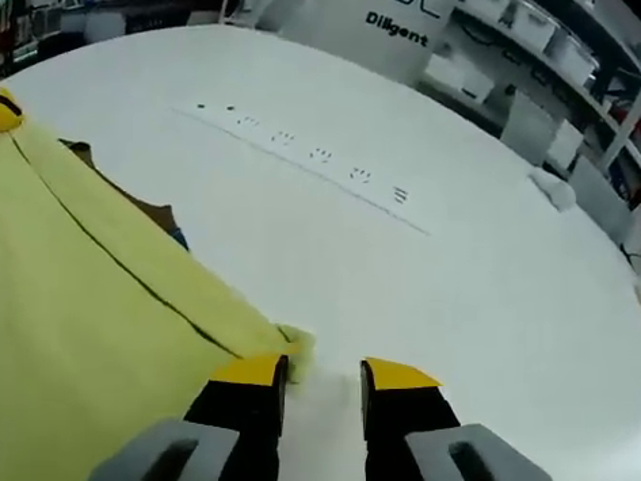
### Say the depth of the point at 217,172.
20.3 cm

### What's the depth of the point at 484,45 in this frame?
158.5 cm

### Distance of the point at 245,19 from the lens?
172.1 cm

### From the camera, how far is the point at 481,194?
33.8 cm

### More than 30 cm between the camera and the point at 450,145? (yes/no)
yes

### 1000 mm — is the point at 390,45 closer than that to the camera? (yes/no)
no

